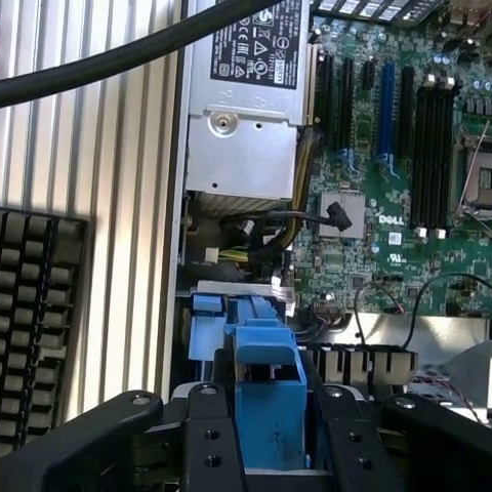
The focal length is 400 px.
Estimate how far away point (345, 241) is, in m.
0.388
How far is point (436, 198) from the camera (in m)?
0.398
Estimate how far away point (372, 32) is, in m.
0.392
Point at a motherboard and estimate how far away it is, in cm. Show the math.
Position in the image: (416, 220)
Opposite edges: (422, 285), (439, 29)
Span in the image = sqrt((439 - 422)**2 + (285 - 29)**2) = 257 px
Physical span ~ 25.8 cm
Distance from the camera = focal length * physical span / span in the image = 400 * 25.8 / 257 = 40.2 cm
